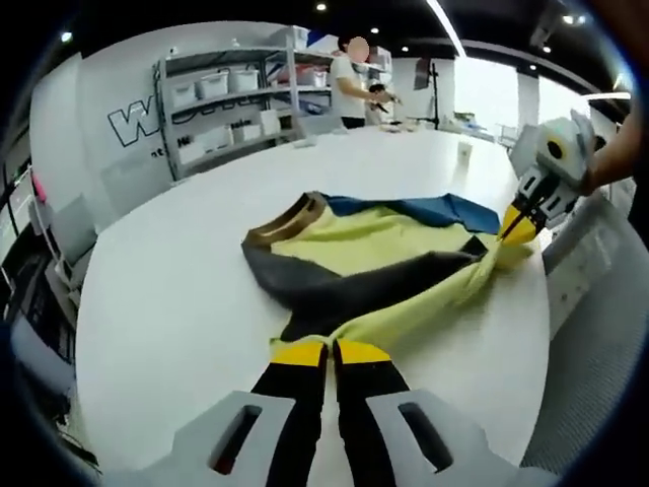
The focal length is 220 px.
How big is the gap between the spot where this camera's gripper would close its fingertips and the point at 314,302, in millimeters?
77

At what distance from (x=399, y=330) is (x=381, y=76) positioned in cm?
522.8

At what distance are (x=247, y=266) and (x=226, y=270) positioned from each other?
3.4 centimetres

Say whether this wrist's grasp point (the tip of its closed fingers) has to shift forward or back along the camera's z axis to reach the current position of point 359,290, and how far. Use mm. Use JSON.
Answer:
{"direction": "forward", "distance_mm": 73}

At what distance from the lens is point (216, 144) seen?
1.887 meters

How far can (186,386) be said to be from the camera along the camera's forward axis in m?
0.145

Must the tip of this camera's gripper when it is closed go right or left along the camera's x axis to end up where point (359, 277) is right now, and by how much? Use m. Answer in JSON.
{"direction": "right", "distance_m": 0.032}

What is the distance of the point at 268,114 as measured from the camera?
212.1 cm

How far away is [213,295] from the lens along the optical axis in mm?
246

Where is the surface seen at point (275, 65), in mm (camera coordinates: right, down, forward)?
(-783, -2602, 2292)

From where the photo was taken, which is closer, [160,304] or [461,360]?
[461,360]

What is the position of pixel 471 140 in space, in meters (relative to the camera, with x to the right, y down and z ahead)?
(1.076, -0.776, 1.234)

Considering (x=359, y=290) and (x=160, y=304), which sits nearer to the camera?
(x=359, y=290)

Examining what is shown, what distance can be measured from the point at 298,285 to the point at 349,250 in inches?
4.09

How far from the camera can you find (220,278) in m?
0.273

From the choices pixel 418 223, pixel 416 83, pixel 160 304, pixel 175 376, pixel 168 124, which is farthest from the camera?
pixel 416 83

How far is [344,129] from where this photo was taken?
1312 mm

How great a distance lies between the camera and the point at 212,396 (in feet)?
0.462

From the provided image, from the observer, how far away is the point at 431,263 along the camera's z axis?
0.207m

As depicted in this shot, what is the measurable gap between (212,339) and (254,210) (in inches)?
11.87

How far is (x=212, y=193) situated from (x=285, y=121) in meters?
2.685

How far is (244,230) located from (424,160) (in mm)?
639

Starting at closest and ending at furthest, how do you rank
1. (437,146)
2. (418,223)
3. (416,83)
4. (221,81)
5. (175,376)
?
1. (175,376)
2. (418,223)
3. (437,146)
4. (221,81)
5. (416,83)

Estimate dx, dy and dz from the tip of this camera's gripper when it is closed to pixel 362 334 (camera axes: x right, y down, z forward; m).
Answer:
(0.024, 0.007, 0.002)

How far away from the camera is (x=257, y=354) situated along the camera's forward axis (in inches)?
7.16

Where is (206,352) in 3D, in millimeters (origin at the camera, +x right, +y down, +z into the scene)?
(-129, 116, 180)

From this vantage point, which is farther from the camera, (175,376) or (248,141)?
(248,141)
